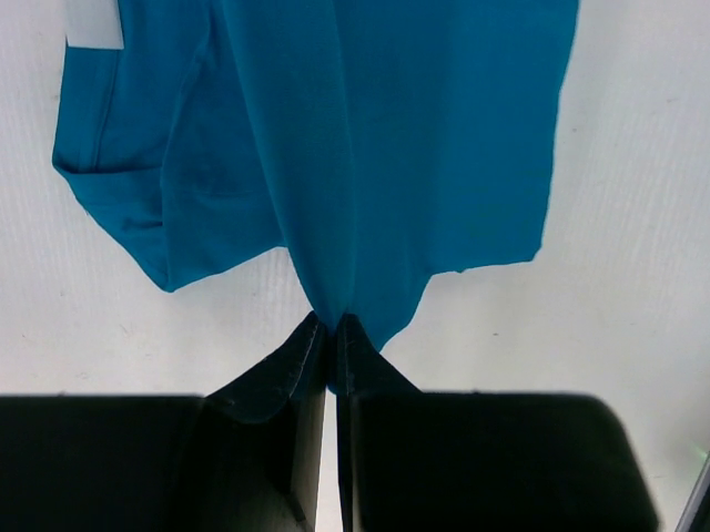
Prompt: Camera distance of point (211, 284)?
(A) 256mm
(B) 443mm
Response: (A) 256mm

Prompt: Is point (570, 94) in excess of 100mm from the lens?
(A) No
(B) Yes
Response: (B) Yes

Prompt: need distance point (545, 249) to point (240, 213)
(A) 183mm
(B) 54mm
(C) 99mm
Response: (A) 183mm

Prompt: i need the depth for point (378, 181)
(A) 232mm
(B) 106mm
Response: (A) 232mm

Prompt: How far away does point (641, 55) sit from the point where this was shot?
(A) 342mm
(B) 507mm
(C) 753mm
(D) 230mm
Response: (D) 230mm

Prompt: Point (240, 213) nearer to the lens than point (524, 362)?
(A) Yes
(B) No
Response: (A) Yes

Prompt: Distance of point (524, 362) relative to point (211, 284)?
(A) 210mm
(B) 116mm
Response: (A) 210mm

Prompt: Need depth of point (545, 249) from the camera.
(A) 83mm
(B) 265mm
(C) 148mm
Response: (B) 265mm

